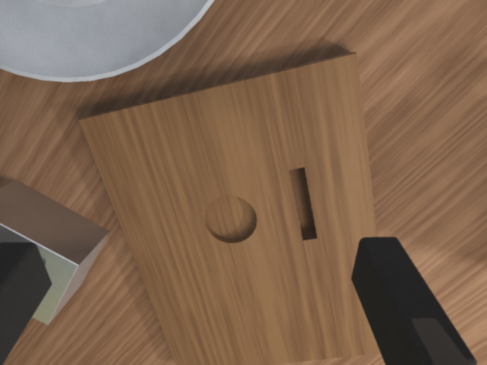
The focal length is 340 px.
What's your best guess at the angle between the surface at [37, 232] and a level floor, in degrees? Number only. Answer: 90
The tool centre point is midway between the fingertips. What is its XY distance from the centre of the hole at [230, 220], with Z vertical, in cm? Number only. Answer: 3.5
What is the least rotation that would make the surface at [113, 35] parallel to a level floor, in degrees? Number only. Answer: 24
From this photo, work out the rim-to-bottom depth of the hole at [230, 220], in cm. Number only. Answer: 0.5
